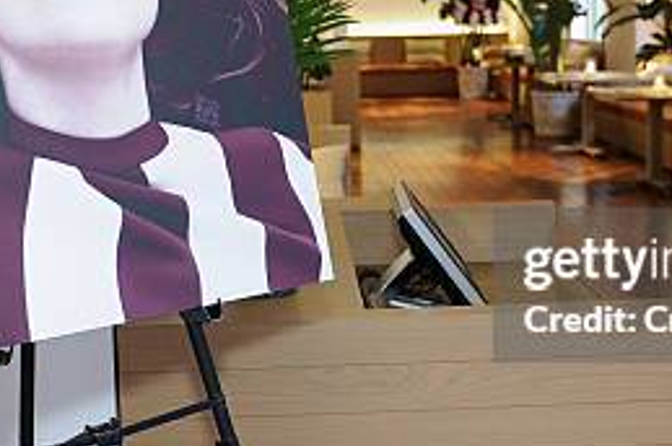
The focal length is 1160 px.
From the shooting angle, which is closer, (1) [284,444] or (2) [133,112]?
(2) [133,112]

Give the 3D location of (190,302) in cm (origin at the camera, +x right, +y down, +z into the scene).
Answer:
(-19, 10, 150)

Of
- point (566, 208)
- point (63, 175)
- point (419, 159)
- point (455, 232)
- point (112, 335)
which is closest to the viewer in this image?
point (63, 175)

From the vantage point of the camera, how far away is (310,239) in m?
1.65

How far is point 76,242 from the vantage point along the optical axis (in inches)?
56.3

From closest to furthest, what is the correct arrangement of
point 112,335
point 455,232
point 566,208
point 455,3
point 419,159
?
1. point 112,335
2. point 455,232
3. point 566,208
4. point 419,159
5. point 455,3

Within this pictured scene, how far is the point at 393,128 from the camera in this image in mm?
12639

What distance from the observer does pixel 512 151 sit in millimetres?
10608

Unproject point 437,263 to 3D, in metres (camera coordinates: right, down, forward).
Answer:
(0.22, 0.08, 2.51)

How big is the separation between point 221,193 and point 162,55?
0.20m

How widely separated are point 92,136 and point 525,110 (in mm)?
12137

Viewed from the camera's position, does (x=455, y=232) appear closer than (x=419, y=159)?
Yes

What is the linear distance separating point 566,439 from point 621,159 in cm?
823

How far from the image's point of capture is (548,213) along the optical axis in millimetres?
3430

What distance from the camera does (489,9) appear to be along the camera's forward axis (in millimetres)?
14530

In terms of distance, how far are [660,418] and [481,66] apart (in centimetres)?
1411

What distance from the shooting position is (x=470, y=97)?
16.0 meters

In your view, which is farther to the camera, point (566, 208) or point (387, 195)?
point (566, 208)

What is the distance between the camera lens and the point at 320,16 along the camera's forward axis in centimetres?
253

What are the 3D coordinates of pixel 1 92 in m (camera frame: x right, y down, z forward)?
(-0.41, -0.16, 1.41)

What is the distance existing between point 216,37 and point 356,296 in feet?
2.71

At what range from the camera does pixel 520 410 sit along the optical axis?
2181 millimetres

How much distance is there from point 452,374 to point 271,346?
0.34m
